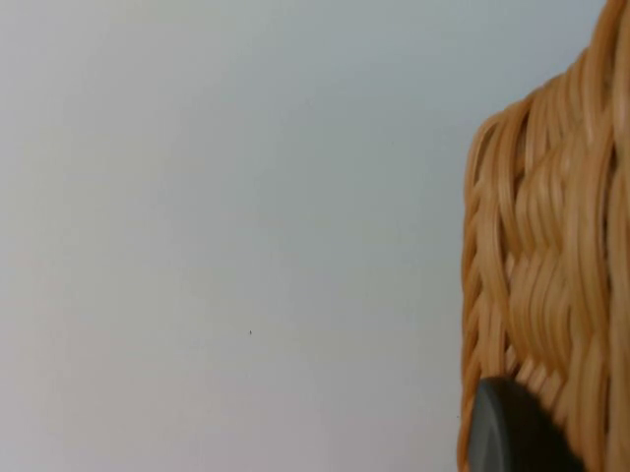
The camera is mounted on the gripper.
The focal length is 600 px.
1. Taking depth into account, what's the distance between the point at (295, 103) and the point at (274, 18)? Roughly is fine.
4 centimeters
2. Between the point at (295, 103) and the point at (44, 398), which is nearer the lens?
The point at (44, 398)
3. In the actual world, the point at (43, 265) is how far from the point at (428, 379)? Roughly is fine.
16 centimeters
4. Can you tell if the point at (118, 223) is more than 37 centimeters away from the camera? Write 1 for yes and 0 for no.
0
